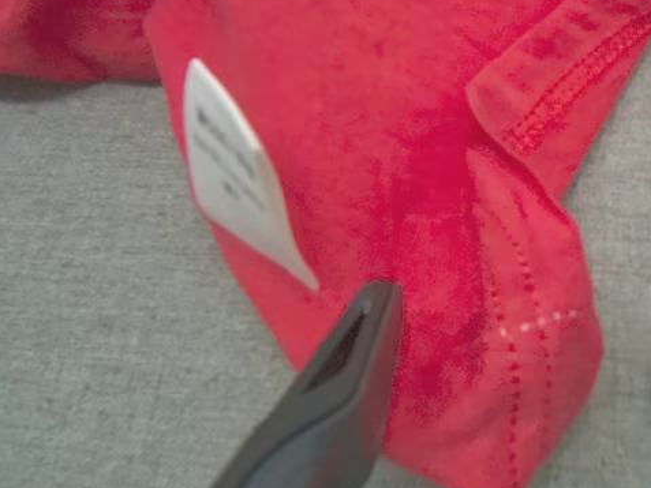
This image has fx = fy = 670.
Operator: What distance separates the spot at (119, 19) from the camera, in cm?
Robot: 17.3 cm
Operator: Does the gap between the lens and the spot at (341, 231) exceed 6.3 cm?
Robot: yes
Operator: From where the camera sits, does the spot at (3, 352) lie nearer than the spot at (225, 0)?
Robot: no
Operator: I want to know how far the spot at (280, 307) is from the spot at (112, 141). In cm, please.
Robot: 7.4 cm
